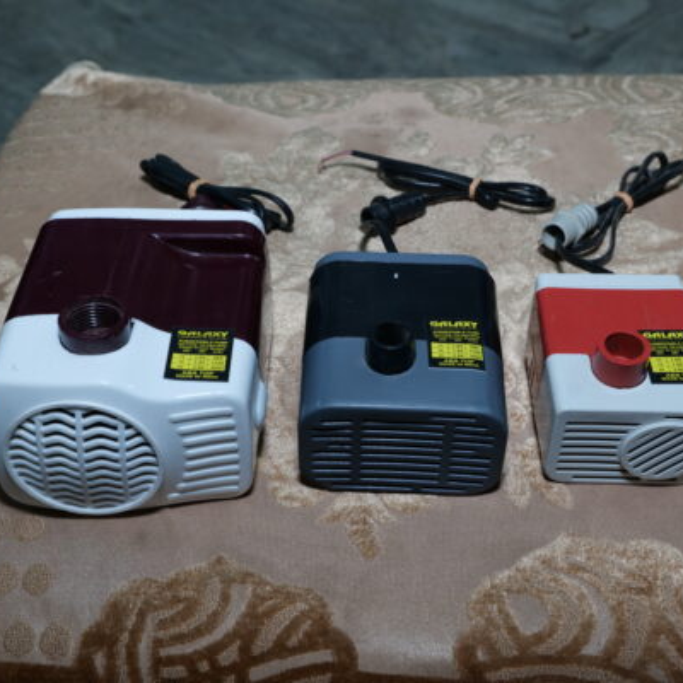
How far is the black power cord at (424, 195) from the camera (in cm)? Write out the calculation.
Edges: (323, 162), (555, 207)
True size ≈ 12.8 cm
Size in the image = √((555 − 323)² + (207 − 162)²) = 236 px
Focal length ≈ 1050 px
Distance from the camera = focal length × true size ÷ size in the image = 1050 × 12.8 ÷ 236 = 56.9 cm
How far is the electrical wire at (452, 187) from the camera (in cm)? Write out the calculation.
Edges: (321, 163), (555, 207)
True size ≈ 12.9 cm
Size in the image = √((555 − 321)² + (207 − 163)²) = 238 px
Distance from the camera = focal length × true size ÷ size in the image = 1050 × 12.9 ÷ 238 = 56.9 cm
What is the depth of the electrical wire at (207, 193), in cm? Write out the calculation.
Edges: (139, 167), (293, 223)
True size ≈ 8.9 cm
Size in the image = √((293 − 139)² + (223 − 167)²) = 164 px
Distance from the camera = focal length × true size ÷ size in the image = 1050 × 8.9 ÷ 164 = 57.0 cm
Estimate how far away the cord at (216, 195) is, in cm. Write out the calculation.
Edges: (139, 166), (294, 222)
True size ≈ 9.0 cm
Size in the image = √((294 − 139)² + (222 − 166)²) = 165 px
Distance from the camera = focal length × true size ÷ size in the image = 1050 × 9.0 ÷ 165 = 57.3 cm
